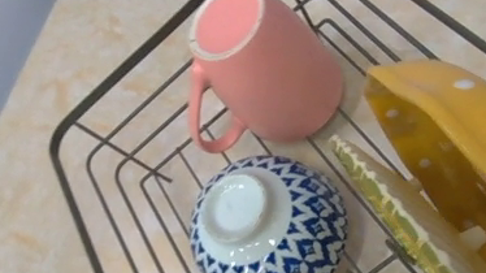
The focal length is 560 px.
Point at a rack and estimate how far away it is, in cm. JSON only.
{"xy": [82, 212], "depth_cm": 56.6}
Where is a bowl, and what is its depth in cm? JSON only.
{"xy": [272, 233], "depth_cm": 35.8}
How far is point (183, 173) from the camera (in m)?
0.509
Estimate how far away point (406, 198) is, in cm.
23.6
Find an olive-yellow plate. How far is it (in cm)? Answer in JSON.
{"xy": [439, 264], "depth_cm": 21.0}
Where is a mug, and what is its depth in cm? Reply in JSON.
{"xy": [272, 63], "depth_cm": 36.0}
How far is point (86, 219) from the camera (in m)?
0.568
